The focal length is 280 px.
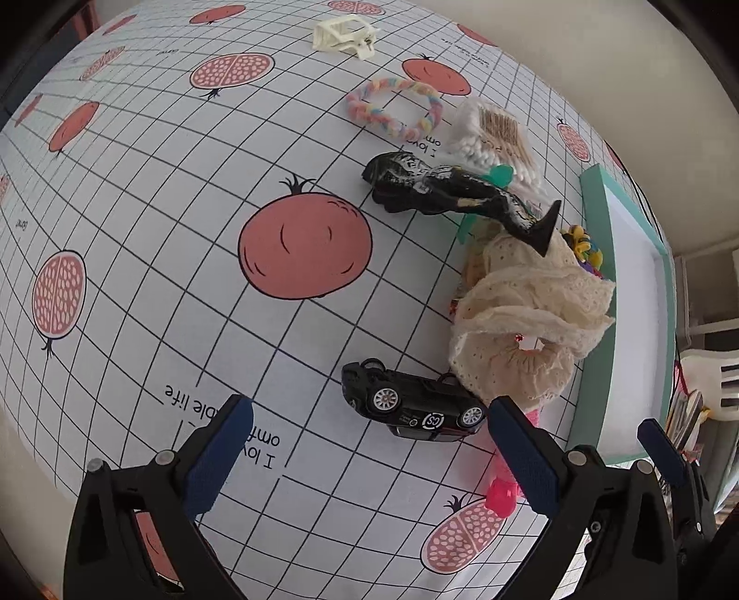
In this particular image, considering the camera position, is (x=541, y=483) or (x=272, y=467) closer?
(x=541, y=483)

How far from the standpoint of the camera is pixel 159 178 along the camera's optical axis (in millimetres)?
124

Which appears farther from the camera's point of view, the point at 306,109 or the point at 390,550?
the point at 306,109

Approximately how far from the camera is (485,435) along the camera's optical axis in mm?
155

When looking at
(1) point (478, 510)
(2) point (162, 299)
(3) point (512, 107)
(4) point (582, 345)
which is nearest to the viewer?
(4) point (582, 345)

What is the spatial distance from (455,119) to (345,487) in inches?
10.48

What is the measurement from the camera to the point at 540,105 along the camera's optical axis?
0.743ft

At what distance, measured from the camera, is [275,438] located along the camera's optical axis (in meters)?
0.13

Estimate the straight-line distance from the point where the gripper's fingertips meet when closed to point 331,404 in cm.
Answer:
2.1

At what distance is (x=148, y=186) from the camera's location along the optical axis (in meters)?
0.12

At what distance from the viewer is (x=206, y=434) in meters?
0.07

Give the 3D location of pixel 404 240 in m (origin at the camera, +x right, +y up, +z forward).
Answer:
(0.021, 0.044, 0.156)

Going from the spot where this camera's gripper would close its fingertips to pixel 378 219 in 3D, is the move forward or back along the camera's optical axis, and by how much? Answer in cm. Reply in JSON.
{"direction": "forward", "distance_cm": 2.3}

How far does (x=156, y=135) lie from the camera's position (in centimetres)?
12.5

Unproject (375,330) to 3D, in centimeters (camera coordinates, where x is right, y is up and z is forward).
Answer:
(0.4, -0.7, 14.6)

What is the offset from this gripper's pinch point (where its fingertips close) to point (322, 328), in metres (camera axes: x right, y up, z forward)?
(-0.023, 0.029, 0.009)

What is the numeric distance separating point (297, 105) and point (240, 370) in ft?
0.57

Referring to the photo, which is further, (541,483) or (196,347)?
(196,347)

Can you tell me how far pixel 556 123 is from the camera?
22.8cm

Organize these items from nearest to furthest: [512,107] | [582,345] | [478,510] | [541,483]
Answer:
[541,483] → [582,345] → [478,510] → [512,107]

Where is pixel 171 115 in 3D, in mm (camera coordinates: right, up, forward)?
(-143, 148, 128)

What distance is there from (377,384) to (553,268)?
0.09 metres

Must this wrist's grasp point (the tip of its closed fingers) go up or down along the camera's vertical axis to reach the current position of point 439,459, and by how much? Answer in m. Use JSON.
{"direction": "down", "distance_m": 0.047}

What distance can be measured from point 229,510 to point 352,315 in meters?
0.13

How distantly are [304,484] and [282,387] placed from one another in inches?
2.14

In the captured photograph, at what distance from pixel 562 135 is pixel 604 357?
0.864 feet

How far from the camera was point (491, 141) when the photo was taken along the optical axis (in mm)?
154
